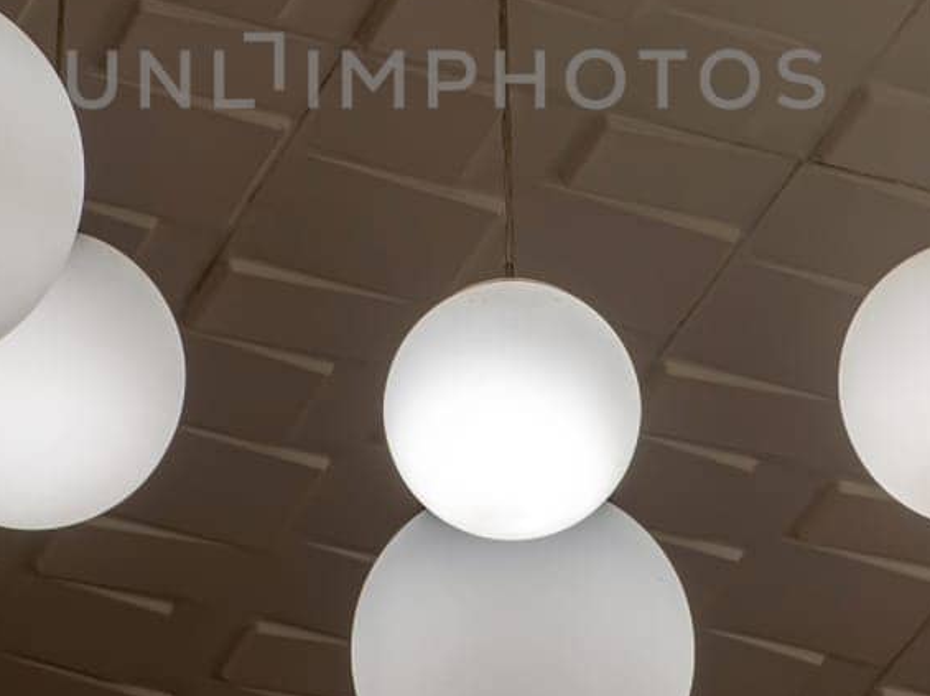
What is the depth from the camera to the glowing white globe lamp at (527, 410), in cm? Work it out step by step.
Edge pixels: (510, 277), (510, 542)
Real size across the view ≈ 19.2 cm
Apparent size = 542 − 277 = 265 px
Focal length ≈ 2960 px
Depth = focal length × real size ÷ apparent size = 2960 × 19.2 ÷ 265 = 214.5 cm
